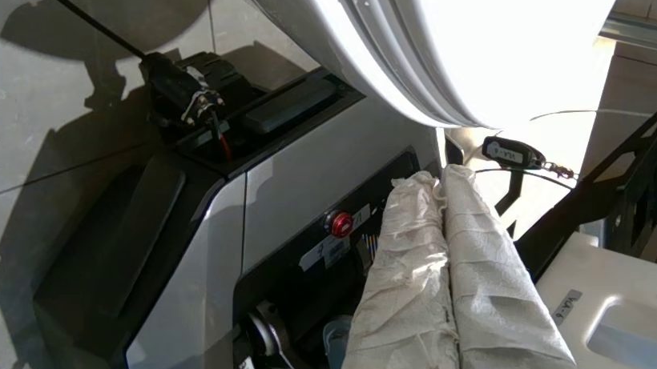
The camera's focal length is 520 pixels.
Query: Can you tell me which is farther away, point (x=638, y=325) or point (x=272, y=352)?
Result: Point (x=272, y=352) is further away.
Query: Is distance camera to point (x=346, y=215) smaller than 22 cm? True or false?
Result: False
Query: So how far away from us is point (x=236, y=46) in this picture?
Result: Somewhere near 67.0 cm.
